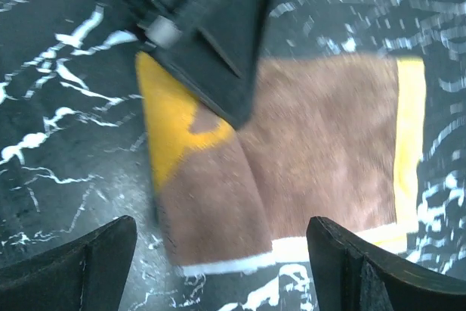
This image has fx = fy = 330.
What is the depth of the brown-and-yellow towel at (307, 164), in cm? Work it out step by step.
Real size ≈ 17.3 cm
Endpoints: (151, 164), (416, 165)
Size in the image = √((416 - 151)² + (165 - 164)²) = 265 px
Distance from the camera = focal length × real size / size in the image = 330 × 17.3 / 265 = 21.5 cm
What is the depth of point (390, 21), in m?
0.221
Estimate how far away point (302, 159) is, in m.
0.208
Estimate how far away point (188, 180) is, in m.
0.186
